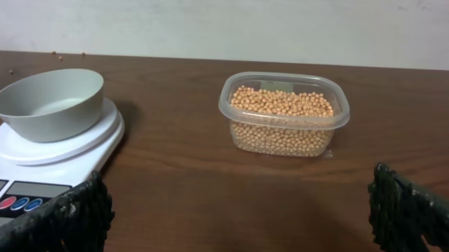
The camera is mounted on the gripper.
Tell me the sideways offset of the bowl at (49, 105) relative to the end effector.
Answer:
0.258 m to the left
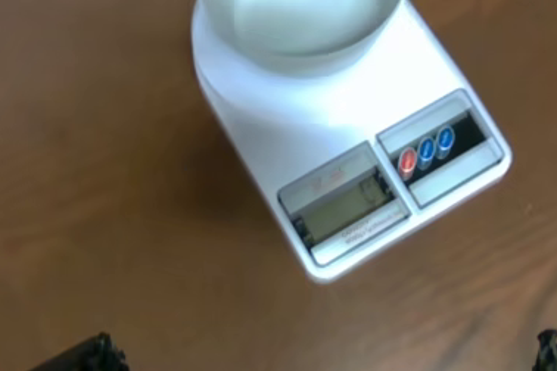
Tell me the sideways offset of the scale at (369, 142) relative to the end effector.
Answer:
0.024 m to the right
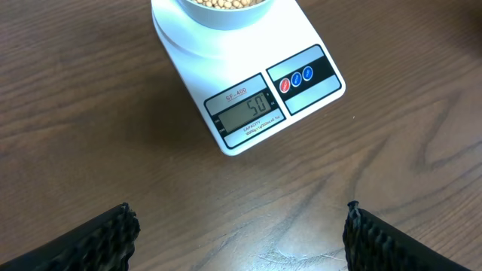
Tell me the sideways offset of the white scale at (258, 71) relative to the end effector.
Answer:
0.017 m to the right
